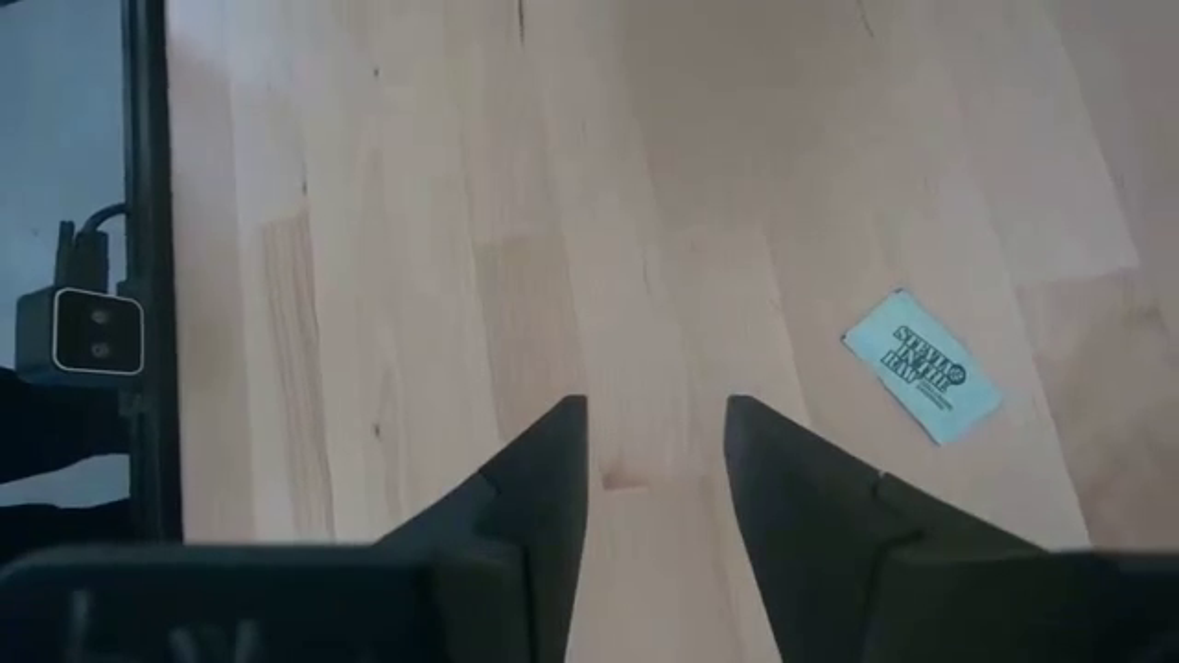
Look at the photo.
Determine whether the flat packet at (922, 365) is narrower than 0.08 meters. Write 1 for yes and 0 for no. -> 1
how big is the flat packet at (922, 365) lengthwise
Use meters. Roughly is fine. -> In real life, the flat packet at (922, 365) is about 0.06 meters long.
